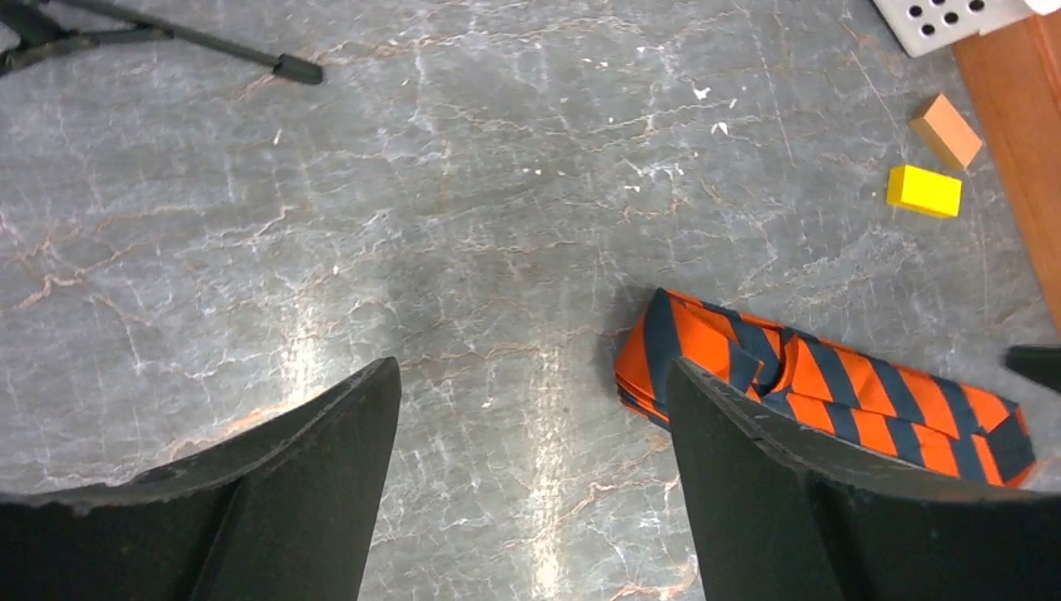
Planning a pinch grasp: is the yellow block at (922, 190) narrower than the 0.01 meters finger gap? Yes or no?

no

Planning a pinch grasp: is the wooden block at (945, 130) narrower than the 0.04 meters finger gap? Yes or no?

yes

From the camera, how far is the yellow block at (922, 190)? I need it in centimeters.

36.0 centimeters

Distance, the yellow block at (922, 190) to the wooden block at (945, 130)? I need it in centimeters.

4.7 centimeters

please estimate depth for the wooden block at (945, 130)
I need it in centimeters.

36.5 centimeters

